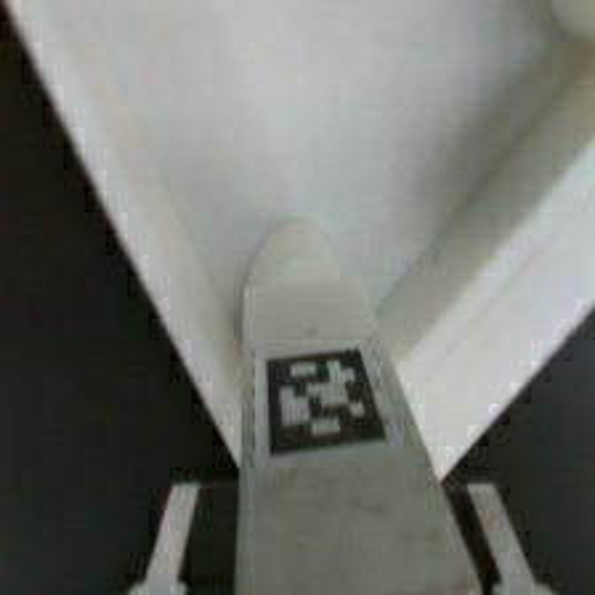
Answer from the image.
Prompt: The point at (540, 328) to the point at (421, 107), how far?
Options: 3.2 centimeters | 5.3 centimeters | 1.9 centimeters | 8.9 centimeters
Response: 5.3 centimeters

Prompt: Range to the point at (421, 107)?
Options: 13.9 centimeters | 23.3 centimeters
Response: 13.9 centimeters

Prompt: Order the point at (107, 521) and the point at (540, 328) by distance to the camera: which is closest?
Options: the point at (540, 328) | the point at (107, 521)
Response: the point at (540, 328)

Prompt: Depth comparison between the point at (407, 120) and the point at (540, 423): which is farther?
Options: the point at (407, 120) | the point at (540, 423)
Response: the point at (540, 423)

Prompt: Please estimate how far the point at (407, 120) lies from the point at (527, 288).
Options: 9.3 centimeters | 4.7 centimeters
Response: 4.7 centimeters

Prompt: How far does the camera sit from the point at (527, 288)?
Options: 24.7 centimeters | 6.3 centimeters | 12.5 centimeters
Response: 12.5 centimeters

